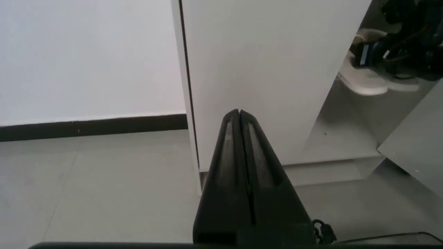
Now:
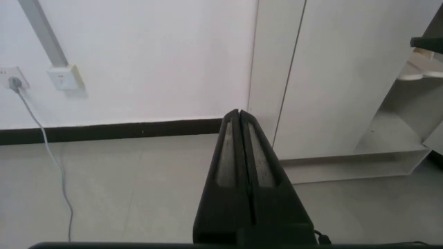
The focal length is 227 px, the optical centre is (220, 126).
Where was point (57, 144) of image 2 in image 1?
out of view
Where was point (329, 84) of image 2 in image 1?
[240, 89]
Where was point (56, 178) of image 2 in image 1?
out of view
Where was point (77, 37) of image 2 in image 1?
out of view
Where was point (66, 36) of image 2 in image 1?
out of view
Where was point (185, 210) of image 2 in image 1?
[106, 223]
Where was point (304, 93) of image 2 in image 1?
[208, 99]
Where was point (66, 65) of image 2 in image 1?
out of view
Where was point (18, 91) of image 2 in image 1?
out of view
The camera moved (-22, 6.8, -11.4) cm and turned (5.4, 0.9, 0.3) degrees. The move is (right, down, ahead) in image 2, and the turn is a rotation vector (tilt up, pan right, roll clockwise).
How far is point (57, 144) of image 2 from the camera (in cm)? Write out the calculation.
Match in image 1: out of view, so can't triangulate
Depth by eye ≈ 87.6 cm
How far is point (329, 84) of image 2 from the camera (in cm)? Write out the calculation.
Match in image 1: (240, 89)
Lens distortion: small
Corrected for the turn = (240, 89) rotated by (-5.4, -0.9, -0.3) degrees = (236, 111)
Shift in x = 236 - 329 = -93 px
Pixels from centre = 236 - 220 = 16 px
Depth = (focal length × move right - pixels from centre × move ahead) / shift = (227 × (-22) - 16 × (-11.4)) / (-93) = (-4994 - (-182.4)) / (-93) = -4811.6 / (-93) = 51.7 cm
